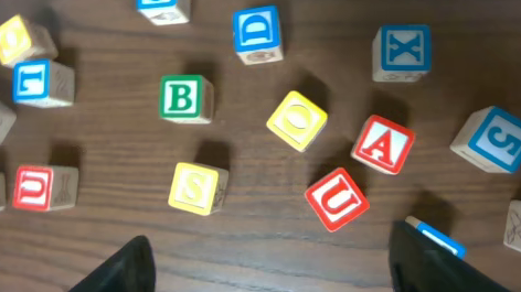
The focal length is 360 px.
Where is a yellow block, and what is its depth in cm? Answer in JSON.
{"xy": [193, 187], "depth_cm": 23.8}
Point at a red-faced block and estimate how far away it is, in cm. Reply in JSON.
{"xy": [338, 202], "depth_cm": 22.2}
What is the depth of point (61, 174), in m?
0.265
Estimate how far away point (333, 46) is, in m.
0.265
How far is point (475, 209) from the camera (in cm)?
23.8
